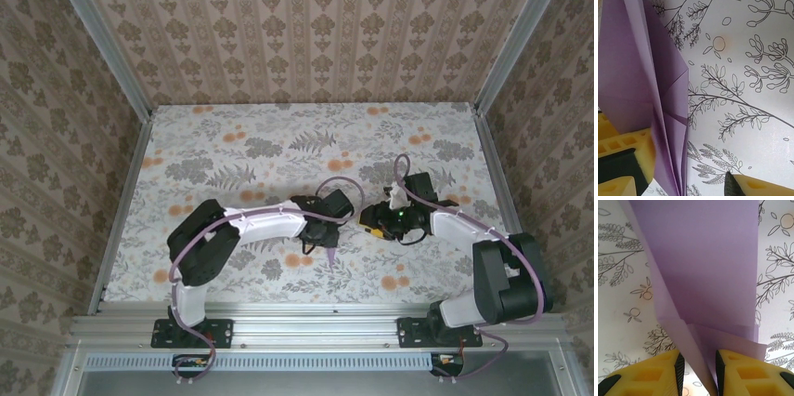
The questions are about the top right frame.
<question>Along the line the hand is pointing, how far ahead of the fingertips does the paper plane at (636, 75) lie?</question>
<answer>9 centimeters</answer>
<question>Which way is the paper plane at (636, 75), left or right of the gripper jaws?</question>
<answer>left</answer>
